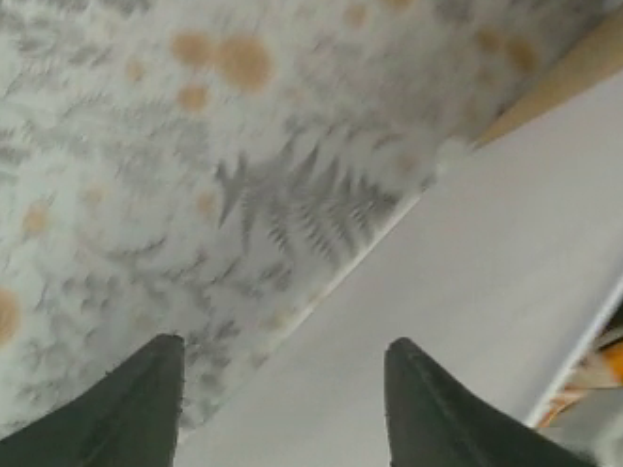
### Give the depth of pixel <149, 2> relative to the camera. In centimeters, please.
53.8 centimeters or so.

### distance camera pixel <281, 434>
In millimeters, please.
357 millimeters from the camera.

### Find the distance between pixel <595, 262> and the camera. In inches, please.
10.5 inches, roughly.

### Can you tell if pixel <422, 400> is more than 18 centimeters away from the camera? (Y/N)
N.

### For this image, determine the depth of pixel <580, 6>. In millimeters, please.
Estimated at 760 millimeters.

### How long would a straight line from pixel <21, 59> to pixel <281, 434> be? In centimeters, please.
Straight line: 30.6 centimeters.

